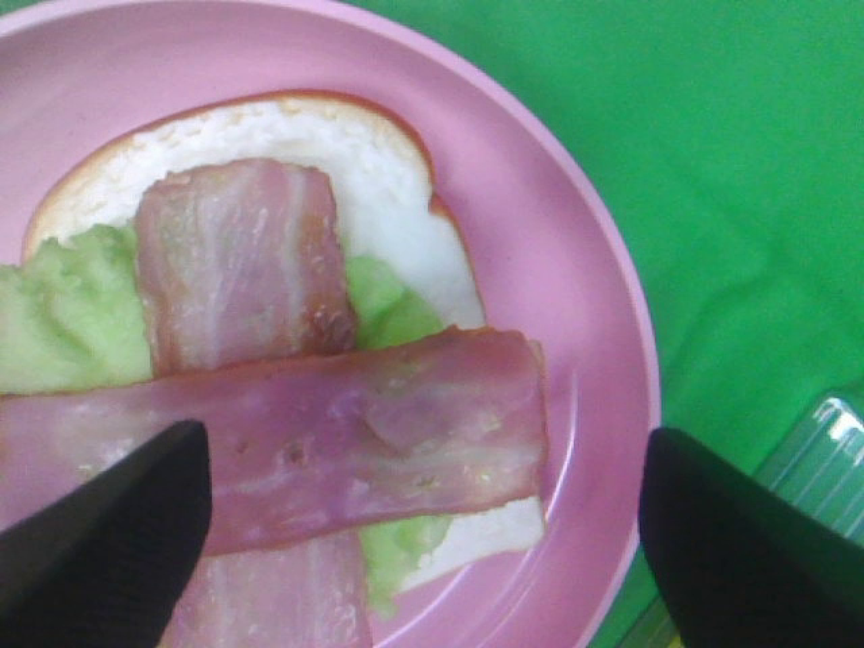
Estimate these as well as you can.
Query: What's the left-right separation from the fingertips to the plate at (91, 68)? No need to be exact.
Result: 72 millimeters to the left.
Query: how far in front of the tool tip is the plate at (91, 68), along the approach
No need to be exact.
Result: 53 millimeters.
Query: What would it take, sideways and vertically, for the arm to point at the green cloth at (709, 118)? No need to be exact.
Result: 79 millimeters to the right, then 52 millimeters up.
Query: wrist camera vertical offset from the tool axis to the plate at (91, 68)
No need to be exact.
Result: 67 millimeters up.
Query: Estimate depth: the green cloth at (709, 118). No need to be exact.
Result: 190 millimeters.
